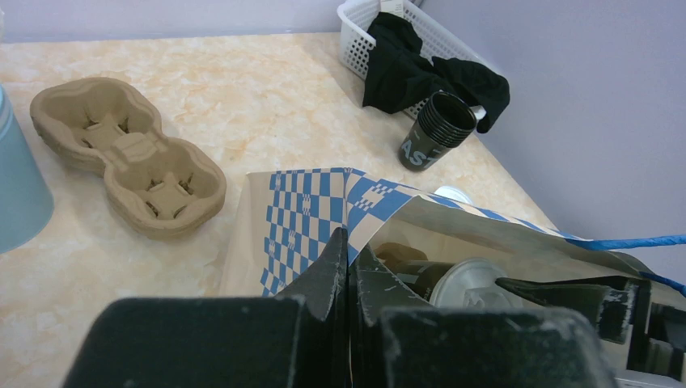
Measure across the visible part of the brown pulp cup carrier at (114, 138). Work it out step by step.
Physical size ≈ 21.9 cm
Edges: (61, 85), (201, 223)
Size in the image = √((201 − 61)² + (223 − 85)²) = 197 px
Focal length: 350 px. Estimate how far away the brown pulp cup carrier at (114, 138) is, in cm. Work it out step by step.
Depth = focal length × physical size / size in the image = 350 × 21.9 / 197 = 38.9 cm
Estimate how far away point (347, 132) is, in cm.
63.6
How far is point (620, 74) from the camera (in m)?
0.648
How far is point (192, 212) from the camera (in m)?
0.363
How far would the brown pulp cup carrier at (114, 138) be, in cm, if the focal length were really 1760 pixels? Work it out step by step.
Depth = focal length × physical size / size in the image = 1760 × 21.9 / 197 = 195.7 cm
